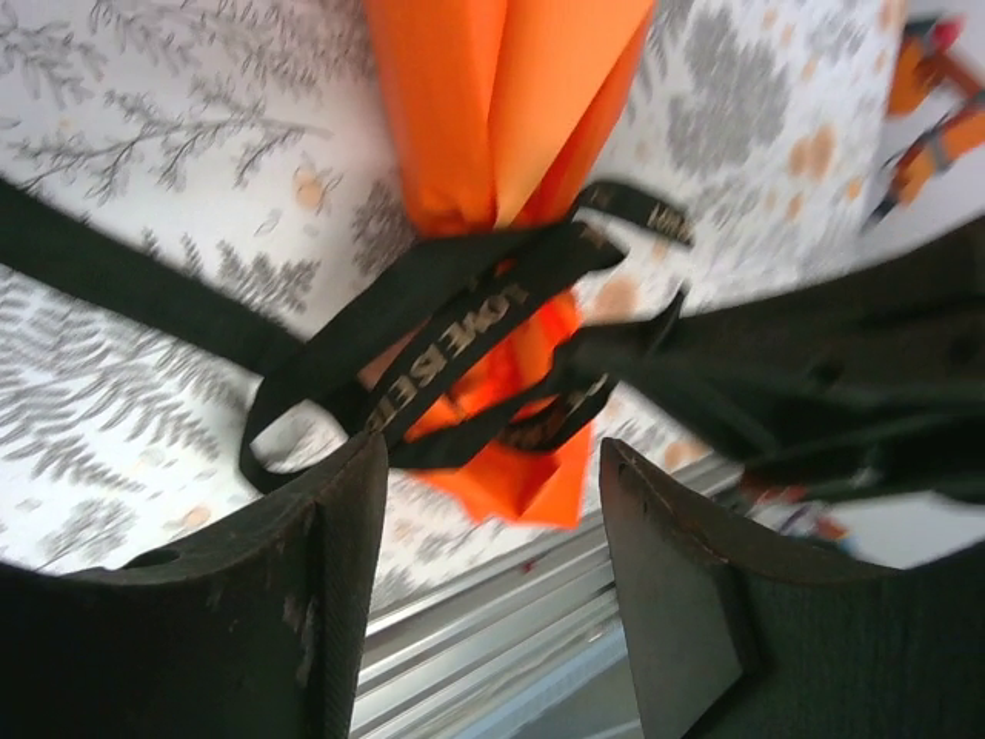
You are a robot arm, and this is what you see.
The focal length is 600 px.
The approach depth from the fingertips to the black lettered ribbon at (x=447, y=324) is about 8 centimeters.
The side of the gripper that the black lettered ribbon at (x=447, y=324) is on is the left.
